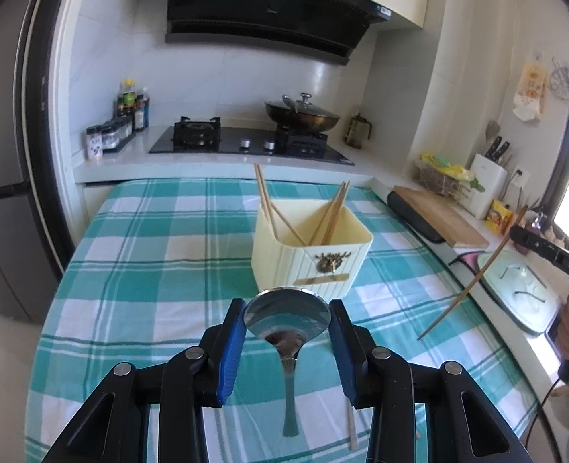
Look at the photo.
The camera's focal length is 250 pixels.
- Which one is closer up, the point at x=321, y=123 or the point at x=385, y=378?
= point at x=385, y=378
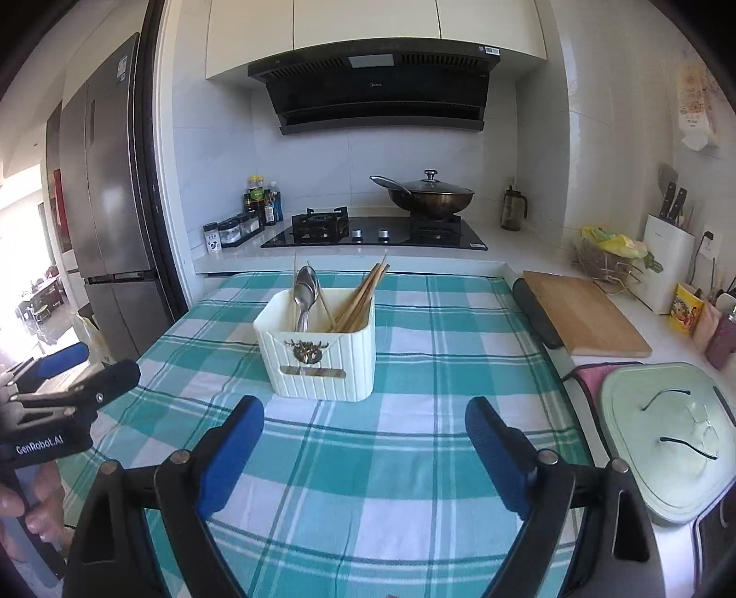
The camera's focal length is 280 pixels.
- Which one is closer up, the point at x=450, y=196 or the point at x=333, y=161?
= point at x=450, y=196
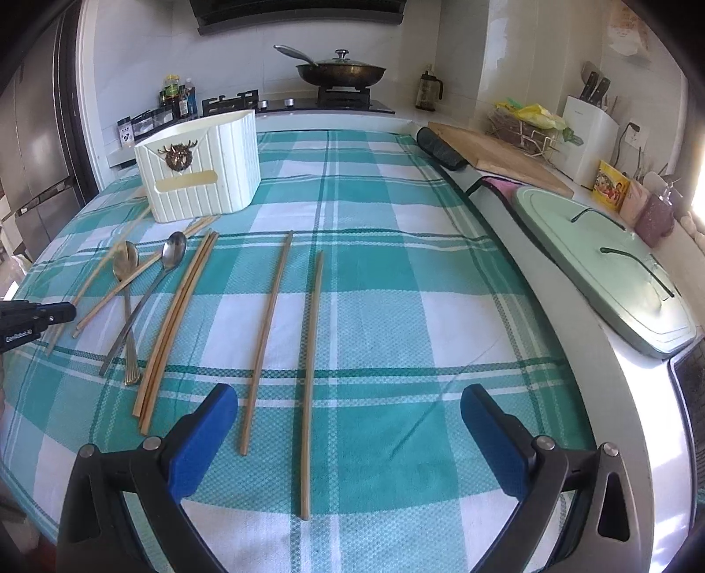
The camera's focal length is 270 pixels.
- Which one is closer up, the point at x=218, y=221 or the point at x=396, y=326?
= point at x=396, y=326
